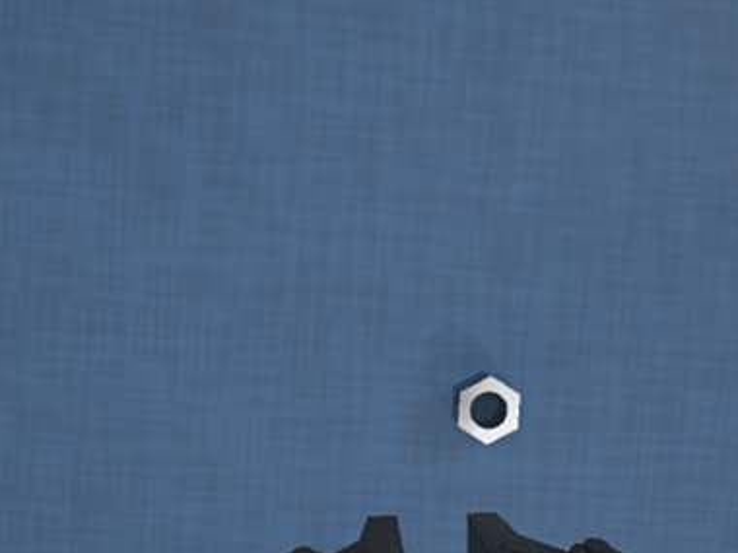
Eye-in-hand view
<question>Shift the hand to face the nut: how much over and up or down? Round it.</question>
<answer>3 cm right / 2 cm up.</answer>
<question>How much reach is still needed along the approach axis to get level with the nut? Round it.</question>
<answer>5 cm.</answer>
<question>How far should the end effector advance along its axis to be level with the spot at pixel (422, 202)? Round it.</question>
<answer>5 cm.</answer>
